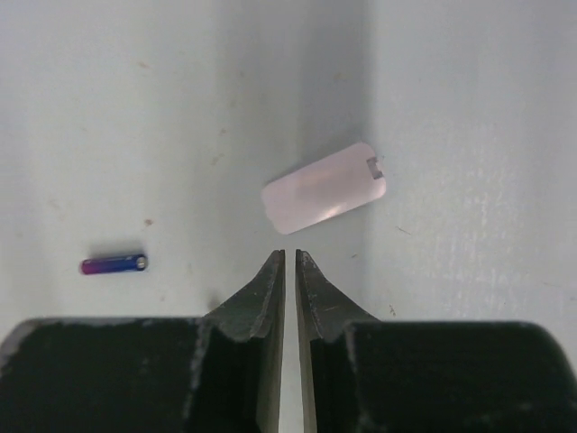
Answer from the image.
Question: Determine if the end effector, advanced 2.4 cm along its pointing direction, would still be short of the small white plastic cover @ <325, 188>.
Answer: Yes

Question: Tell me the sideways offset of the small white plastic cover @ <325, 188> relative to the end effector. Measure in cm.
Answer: right by 1.7

